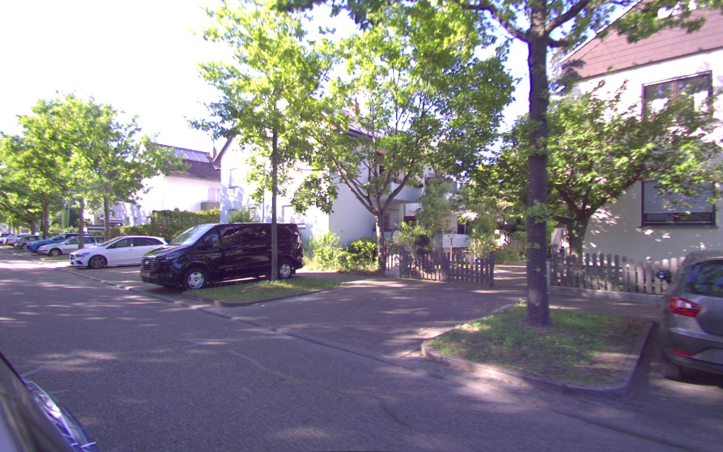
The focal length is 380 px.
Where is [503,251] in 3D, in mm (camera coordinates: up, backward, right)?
(-1390, -19775, 7751)

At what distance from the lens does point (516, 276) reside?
13.8m

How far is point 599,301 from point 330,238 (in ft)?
39.9

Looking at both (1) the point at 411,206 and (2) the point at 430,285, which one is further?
(1) the point at 411,206

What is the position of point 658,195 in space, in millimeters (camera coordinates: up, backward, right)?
(793, -10537, 8499)

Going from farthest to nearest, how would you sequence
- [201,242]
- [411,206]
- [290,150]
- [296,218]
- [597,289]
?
[411,206] > [296,218] > [290,150] > [201,242] > [597,289]

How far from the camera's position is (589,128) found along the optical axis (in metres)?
8.64

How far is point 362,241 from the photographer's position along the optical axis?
1942cm

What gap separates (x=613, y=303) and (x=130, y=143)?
24.0 meters

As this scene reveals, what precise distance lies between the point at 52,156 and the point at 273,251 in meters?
26.4

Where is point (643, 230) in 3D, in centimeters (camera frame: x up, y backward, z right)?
(-16, -1070, 818)

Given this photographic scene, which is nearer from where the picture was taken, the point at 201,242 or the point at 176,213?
the point at 201,242

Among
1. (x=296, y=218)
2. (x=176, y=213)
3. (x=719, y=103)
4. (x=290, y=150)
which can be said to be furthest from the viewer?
(x=176, y=213)

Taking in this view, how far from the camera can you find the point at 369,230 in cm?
2165

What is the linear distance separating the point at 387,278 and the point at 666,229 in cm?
798

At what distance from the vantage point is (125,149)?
66.3 ft

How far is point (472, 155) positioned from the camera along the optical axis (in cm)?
1156

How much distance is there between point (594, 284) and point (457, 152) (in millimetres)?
4708

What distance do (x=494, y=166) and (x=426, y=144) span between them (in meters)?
3.00

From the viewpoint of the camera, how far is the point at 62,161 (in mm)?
23600

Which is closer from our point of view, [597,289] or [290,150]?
[597,289]

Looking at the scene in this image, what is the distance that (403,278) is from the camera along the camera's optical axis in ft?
40.7

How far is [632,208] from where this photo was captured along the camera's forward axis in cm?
1089
